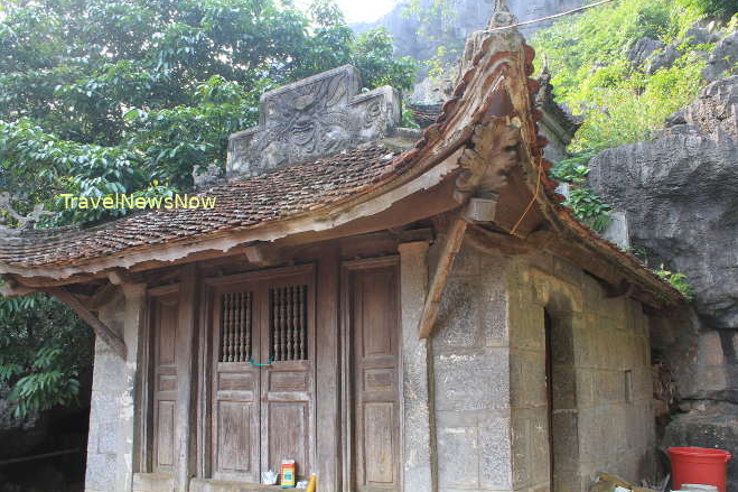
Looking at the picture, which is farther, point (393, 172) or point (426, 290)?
point (426, 290)

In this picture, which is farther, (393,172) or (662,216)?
(662,216)

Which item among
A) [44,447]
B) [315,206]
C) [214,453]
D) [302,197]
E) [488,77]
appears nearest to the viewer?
[488,77]

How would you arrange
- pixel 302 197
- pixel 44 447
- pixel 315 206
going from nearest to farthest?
pixel 315 206 < pixel 302 197 < pixel 44 447

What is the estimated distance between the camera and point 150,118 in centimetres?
1148

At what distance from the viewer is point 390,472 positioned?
5494 millimetres

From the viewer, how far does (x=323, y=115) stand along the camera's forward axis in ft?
26.5

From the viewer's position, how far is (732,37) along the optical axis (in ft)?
41.2

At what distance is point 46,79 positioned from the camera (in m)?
13.1

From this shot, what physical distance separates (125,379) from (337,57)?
29.1 ft

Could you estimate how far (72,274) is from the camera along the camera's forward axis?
21.7ft

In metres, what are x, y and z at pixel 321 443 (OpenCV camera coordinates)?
(-0.43, 1.81, 5.76)

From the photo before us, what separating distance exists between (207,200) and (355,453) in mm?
3700

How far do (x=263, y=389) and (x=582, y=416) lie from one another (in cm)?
325

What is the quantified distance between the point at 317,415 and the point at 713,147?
727 centimetres

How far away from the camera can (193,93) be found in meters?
13.7

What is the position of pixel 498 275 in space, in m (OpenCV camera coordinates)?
(1.07, 0.24, 5.18)

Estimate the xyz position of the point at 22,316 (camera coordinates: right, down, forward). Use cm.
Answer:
(-574, 117, 1043)

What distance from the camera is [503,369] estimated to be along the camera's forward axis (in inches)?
197

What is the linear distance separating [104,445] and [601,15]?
28.5 m

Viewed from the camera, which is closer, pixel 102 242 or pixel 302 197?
pixel 302 197

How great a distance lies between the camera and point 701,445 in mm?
8792

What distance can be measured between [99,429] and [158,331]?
1.46 m
